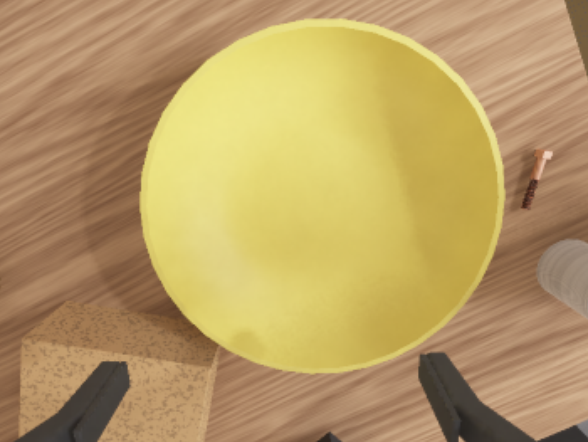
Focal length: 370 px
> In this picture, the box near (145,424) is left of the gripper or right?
left
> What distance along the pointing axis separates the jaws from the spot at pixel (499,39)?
95 mm
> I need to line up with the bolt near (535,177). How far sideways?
right: 142 mm
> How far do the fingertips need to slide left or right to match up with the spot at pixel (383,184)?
right: 57 mm
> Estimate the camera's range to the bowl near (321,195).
206 mm
